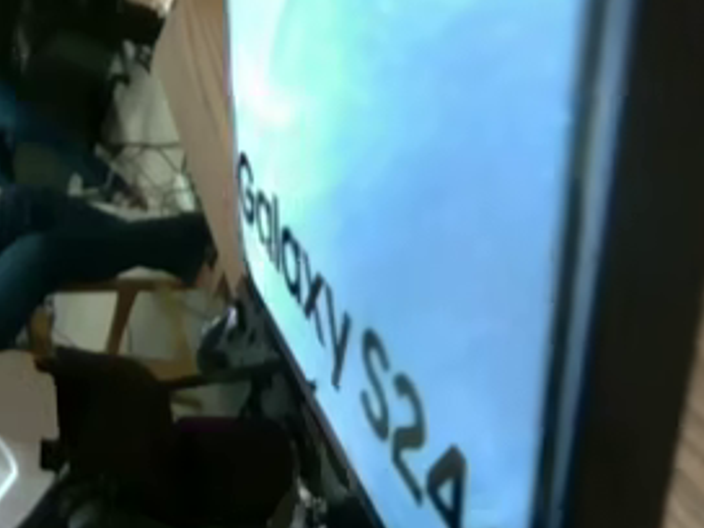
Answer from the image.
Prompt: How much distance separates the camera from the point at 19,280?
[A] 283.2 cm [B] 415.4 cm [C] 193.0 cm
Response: C

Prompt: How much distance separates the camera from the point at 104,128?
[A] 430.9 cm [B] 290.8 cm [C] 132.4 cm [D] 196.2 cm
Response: A

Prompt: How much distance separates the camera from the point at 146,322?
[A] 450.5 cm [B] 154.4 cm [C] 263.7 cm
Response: C

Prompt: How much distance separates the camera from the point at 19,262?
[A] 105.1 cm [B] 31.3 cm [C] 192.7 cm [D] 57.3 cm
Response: C

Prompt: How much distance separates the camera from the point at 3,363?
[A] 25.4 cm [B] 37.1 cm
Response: B

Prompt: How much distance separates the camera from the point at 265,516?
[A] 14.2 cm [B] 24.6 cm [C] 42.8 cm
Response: C

